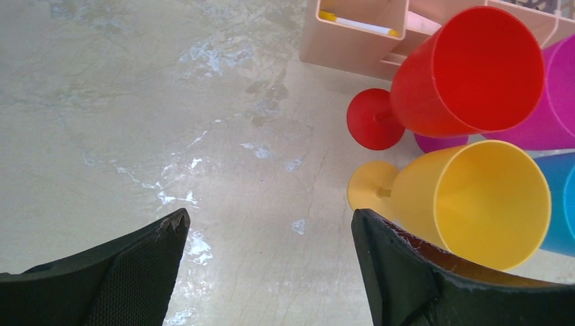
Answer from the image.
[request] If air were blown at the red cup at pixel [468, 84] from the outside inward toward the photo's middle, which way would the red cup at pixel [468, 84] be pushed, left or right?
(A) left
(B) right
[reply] A
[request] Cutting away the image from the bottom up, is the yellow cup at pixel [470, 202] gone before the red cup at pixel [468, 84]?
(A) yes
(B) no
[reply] A
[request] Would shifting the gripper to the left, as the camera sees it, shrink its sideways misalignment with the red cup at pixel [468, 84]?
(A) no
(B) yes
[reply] A
